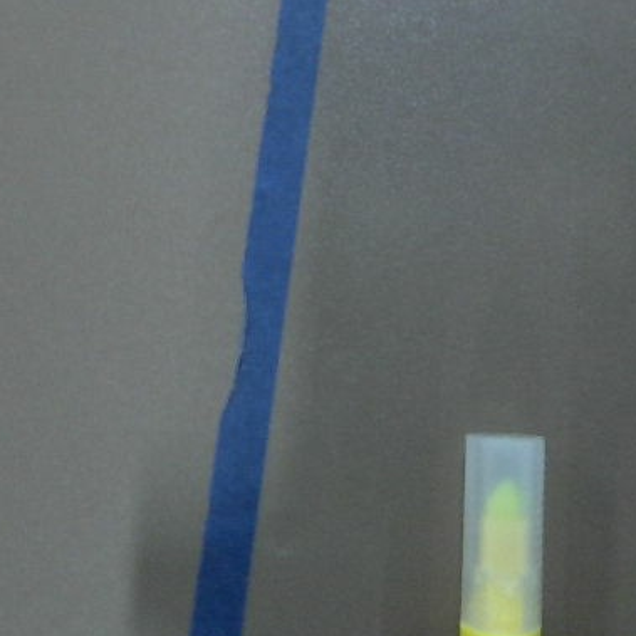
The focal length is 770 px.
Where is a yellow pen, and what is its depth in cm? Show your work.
Pixel: (505, 463)
Edges: (464, 557), (541, 559)
Apparent span = √((541 − 464)² + (559 − 557)²) = 77 px
Physical span ≈ 1.5 cm
Distance from the camera = focal length × physical span ÷ apparent span = 770 × 1.5 ÷ 77 = 15.0 cm
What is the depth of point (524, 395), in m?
0.163
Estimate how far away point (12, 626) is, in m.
0.152
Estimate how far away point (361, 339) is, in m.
0.163
